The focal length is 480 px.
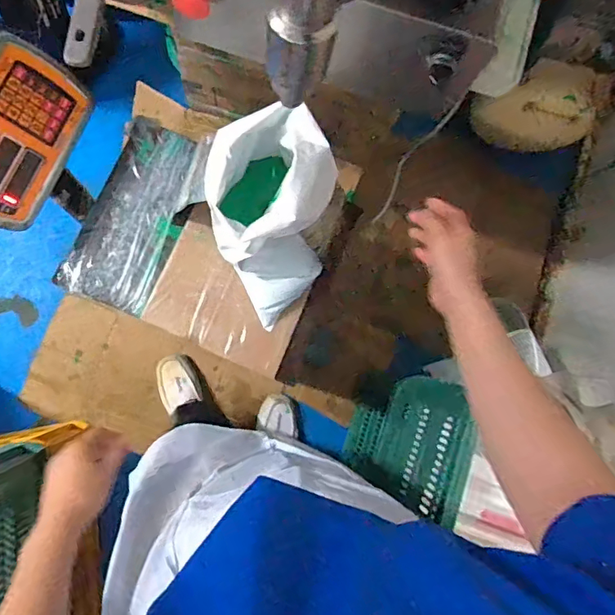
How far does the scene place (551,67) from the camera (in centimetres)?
109.0

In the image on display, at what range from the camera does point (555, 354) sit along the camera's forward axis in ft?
4.03

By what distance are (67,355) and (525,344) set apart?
1086 millimetres

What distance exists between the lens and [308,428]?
4.158ft

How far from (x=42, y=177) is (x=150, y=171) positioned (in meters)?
0.17

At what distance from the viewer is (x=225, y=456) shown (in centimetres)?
66.4

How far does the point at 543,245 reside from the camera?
4.885 feet

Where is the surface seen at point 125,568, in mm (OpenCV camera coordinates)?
(-193, 263, 524)

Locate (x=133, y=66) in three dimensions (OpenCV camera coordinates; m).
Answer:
(-0.436, -0.604, 1.067)

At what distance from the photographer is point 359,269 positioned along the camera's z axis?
1344mm

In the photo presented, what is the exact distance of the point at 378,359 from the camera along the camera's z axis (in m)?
1.35

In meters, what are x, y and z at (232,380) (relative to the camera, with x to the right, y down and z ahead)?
(-0.202, 0.175, 1.257)

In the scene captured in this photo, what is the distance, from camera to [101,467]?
1.690ft

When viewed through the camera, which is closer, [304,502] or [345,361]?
[304,502]

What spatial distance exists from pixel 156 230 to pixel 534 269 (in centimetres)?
116.8

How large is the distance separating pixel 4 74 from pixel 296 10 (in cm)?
51.7

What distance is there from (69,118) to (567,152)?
1284 millimetres

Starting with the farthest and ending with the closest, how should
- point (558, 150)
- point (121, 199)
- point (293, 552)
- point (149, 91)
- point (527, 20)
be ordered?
point (558, 150) > point (149, 91) > point (121, 199) > point (527, 20) > point (293, 552)

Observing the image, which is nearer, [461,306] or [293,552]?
[293,552]

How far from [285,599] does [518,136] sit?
1341 millimetres

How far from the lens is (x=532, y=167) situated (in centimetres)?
139.0

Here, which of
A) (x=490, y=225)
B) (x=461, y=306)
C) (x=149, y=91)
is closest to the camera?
(x=461, y=306)

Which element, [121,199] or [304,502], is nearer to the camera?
[304,502]
